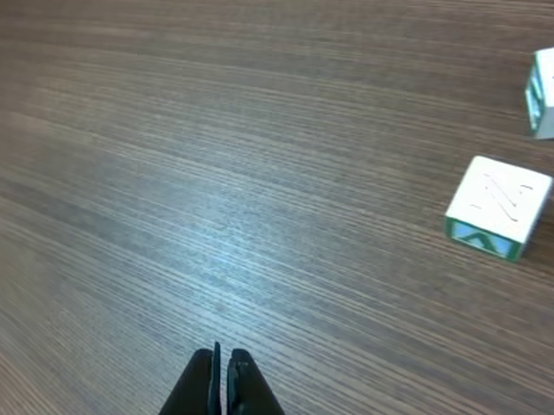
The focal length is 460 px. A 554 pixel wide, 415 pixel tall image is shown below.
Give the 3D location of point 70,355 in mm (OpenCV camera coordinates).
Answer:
(-125, 90, 262)

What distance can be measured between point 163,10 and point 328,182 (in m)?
0.21

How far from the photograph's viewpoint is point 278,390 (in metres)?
0.22

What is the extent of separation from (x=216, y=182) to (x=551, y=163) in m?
0.17

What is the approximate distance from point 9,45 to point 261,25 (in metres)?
0.27

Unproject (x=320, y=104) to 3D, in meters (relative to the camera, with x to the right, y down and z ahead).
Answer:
(0.025, -0.062, 0.277)

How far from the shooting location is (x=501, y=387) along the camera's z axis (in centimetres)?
19.8

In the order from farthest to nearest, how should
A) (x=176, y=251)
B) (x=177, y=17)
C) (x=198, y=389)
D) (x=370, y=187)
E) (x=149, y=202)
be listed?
(x=177, y=17) → (x=149, y=202) → (x=176, y=251) → (x=370, y=187) → (x=198, y=389)

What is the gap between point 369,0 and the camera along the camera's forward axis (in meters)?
0.30

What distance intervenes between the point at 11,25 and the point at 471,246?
45.7 cm

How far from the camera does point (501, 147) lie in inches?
9.28

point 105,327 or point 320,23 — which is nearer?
point 105,327

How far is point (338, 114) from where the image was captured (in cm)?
27.0

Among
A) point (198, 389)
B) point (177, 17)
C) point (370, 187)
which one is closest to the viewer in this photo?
point (198, 389)

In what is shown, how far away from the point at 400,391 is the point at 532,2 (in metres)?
0.22

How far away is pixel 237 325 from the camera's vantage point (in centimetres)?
24.0

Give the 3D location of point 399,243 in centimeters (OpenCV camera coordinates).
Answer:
(5.9, 1.8, 23.2)

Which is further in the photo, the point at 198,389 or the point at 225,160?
the point at 225,160

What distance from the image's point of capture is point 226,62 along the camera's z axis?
0.31 m

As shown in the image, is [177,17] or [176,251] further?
[177,17]

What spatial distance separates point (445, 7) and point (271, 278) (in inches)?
7.38

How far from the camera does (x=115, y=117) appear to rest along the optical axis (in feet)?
1.08

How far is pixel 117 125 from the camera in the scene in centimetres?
32.5
